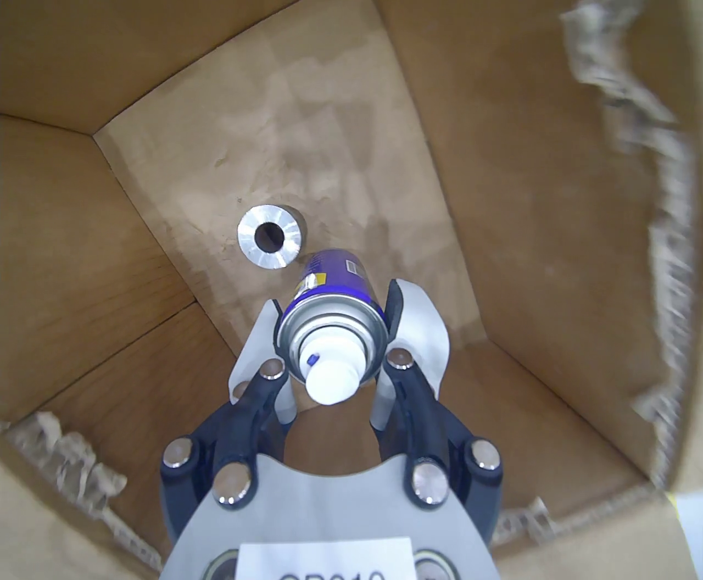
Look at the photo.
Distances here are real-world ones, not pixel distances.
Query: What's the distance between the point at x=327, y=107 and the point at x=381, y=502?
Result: About 10.5 inches.
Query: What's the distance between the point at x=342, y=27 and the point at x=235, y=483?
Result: About 11.6 inches.
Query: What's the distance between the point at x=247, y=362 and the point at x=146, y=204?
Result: About 9.5 inches.
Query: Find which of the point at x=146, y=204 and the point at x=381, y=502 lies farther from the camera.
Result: The point at x=146, y=204.
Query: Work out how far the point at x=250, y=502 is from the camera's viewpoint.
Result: About 2.4 inches.
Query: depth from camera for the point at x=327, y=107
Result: About 8.8 inches.
